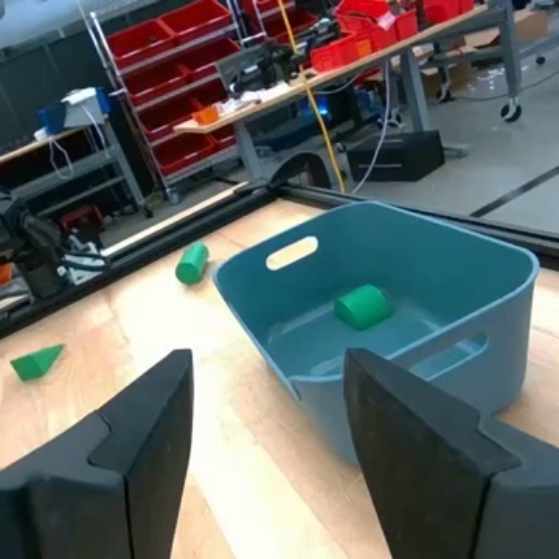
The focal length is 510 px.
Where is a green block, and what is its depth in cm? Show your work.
Location: (31, 365)
Edges: (16, 372), (57, 357)
Size in the image = sqrt((57 - 16)**2 + (372 - 357)**2) = 44 px
Actual size ~ 4.5 cm
Distance from the camera = focal length * actual size / size in the image = 510 * 4.5 / 44 = 52.2 cm
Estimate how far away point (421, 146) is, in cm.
290.0
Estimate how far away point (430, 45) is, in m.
3.65
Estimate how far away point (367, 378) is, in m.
0.09
